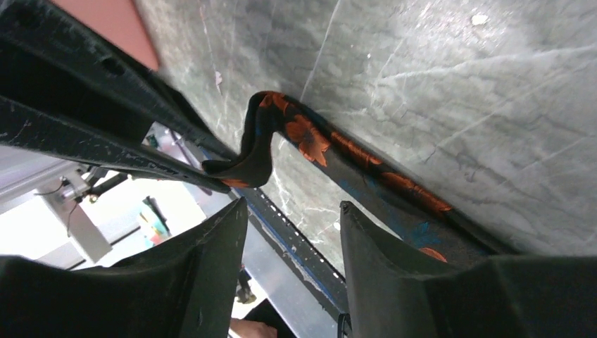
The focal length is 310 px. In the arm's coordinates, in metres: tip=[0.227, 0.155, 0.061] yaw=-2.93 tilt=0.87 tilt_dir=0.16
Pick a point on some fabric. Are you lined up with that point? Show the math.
Fabric: at (424, 220)
Spot straight below the gripper: (353, 165)
Error right in the image ≈ 0.047 m
Error up in the image ≈ 0.002 m
Image right, in the arm's axes = (cos(yaw), sin(yaw)) = (cos(-2.93), sin(-2.93)) = (-0.978, -0.210)
Image up, in the arm's axes = (-sin(yaw), cos(yaw)) = (0.210, -0.978)
Move = error right · image right + error up · image up = 0.047 · (-0.978, -0.210) + 0.002 · (0.210, -0.978) = (-0.046, -0.012) m
Target = tip + move = (0.227, 0.155) + (-0.046, -0.012) = (0.181, 0.143) m
Length of the move = √((-0.046)² + (-0.012)²) = 0.048 m
Lined up (within 0.02 m)? 0.048 ≥ 0.02, so no
